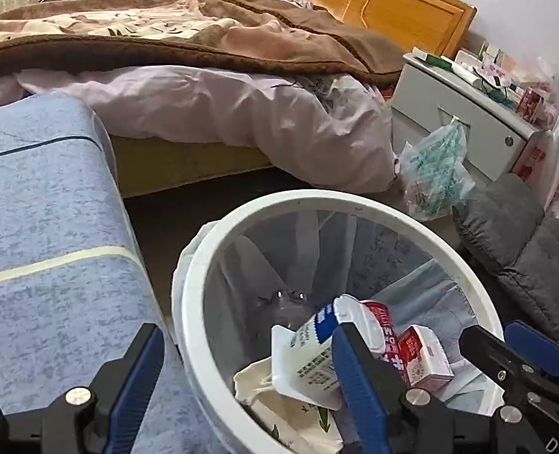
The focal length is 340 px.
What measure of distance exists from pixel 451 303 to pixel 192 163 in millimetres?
549

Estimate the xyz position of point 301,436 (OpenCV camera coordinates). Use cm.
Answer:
(1.7, 13.6, 19.2)

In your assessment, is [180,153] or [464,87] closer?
[180,153]

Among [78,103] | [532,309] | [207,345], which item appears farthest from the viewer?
[532,309]

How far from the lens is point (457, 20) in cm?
93.3

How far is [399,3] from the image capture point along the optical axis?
1087 millimetres

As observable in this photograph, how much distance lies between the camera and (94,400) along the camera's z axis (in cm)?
6.6

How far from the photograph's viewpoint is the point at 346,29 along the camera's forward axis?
3.432ft

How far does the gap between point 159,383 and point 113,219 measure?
0.125m

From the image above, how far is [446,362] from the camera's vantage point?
242 millimetres

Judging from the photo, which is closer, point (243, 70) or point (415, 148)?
point (243, 70)

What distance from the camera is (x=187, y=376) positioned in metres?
0.160

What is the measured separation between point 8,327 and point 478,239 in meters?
0.551

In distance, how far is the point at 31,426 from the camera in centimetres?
5.6

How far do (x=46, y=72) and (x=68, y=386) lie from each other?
0.551 m

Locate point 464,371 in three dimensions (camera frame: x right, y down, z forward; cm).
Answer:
(15.2, 11.2, 22.6)

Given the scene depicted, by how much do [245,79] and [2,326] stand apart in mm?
596

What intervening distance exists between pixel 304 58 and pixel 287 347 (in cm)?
72.7

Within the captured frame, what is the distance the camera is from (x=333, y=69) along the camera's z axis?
0.769 metres

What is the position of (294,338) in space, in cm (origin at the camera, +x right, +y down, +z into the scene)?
(1.1, 7.6, 22.4)

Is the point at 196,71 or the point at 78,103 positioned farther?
the point at 196,71

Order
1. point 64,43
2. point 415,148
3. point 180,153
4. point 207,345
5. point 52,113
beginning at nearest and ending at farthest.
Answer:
point 207,345 < point 52,113 < point 64,43 < point 180,153 < point 415,148

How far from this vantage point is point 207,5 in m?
1.361
